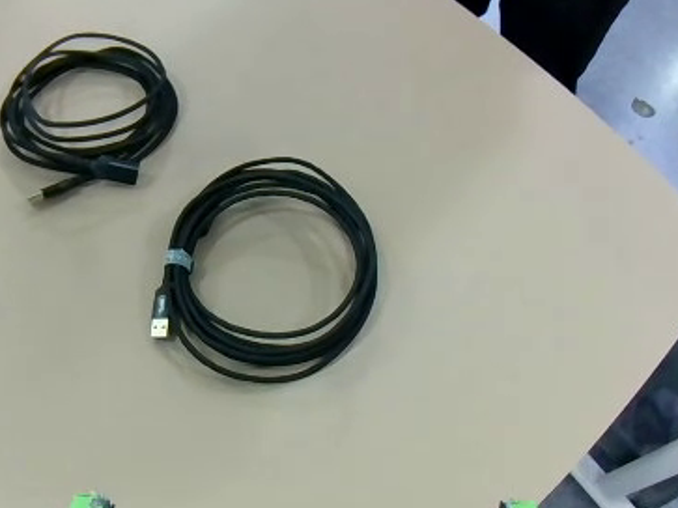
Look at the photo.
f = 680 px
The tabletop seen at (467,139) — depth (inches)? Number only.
21.8

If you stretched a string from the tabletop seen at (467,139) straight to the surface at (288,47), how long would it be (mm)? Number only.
175

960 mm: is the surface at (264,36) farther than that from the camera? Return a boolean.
False

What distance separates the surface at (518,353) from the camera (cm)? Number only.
46.0

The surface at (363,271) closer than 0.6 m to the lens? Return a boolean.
True

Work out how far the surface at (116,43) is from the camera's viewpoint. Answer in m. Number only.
0.558

